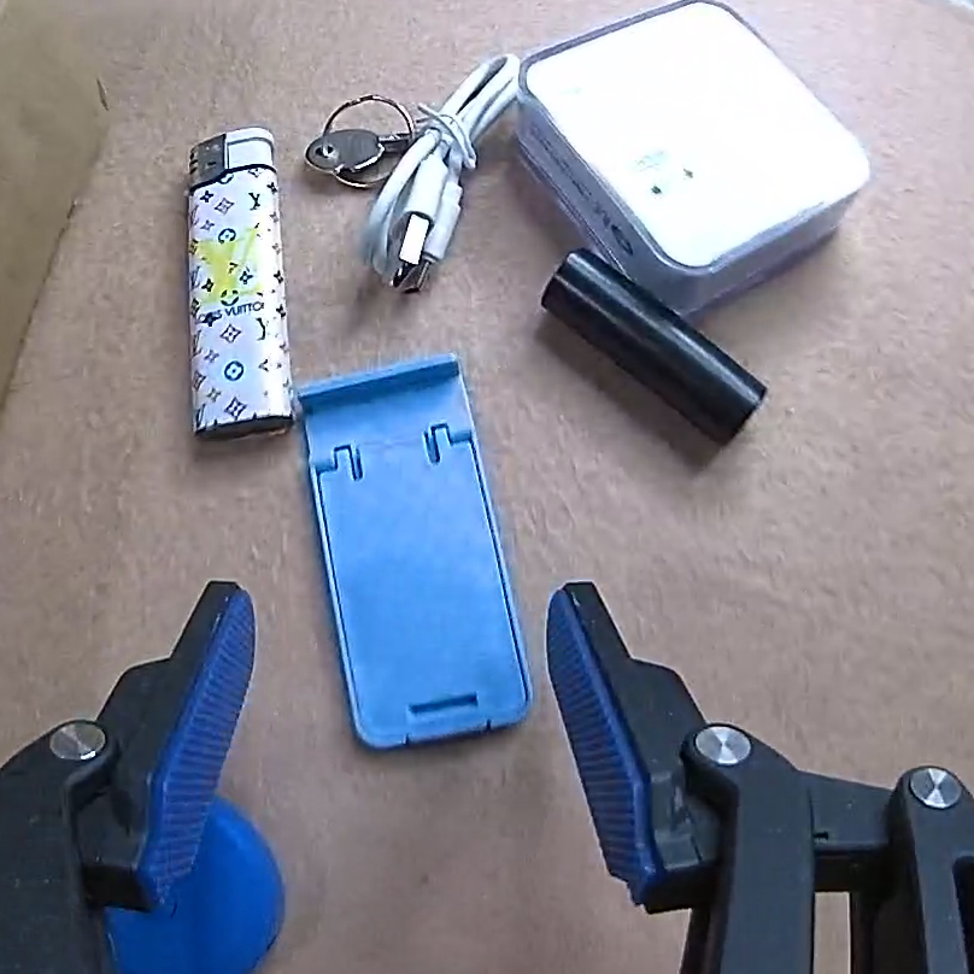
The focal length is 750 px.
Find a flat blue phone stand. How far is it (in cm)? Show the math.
Location: (412, 538)
Endpoints: (378, 369), (448, 739)
Span in pixels = √((448 − 378)² + (739 − 369)²) = 377 px
Actual span ≈ 7.8 cm
Depth = focal length × actual span ÷ span in pixels = 750 × 7.8 ÷ 377 = 15.5 cm
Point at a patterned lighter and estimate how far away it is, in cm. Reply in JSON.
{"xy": [234, 297], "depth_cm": 16.5}
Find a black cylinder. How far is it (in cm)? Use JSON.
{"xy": [653, 345], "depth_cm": 14.6}
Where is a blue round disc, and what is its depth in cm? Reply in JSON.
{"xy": [203, 909], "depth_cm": 12.1}
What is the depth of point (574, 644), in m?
0.103
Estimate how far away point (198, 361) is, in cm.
16.2
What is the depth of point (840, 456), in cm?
14.8
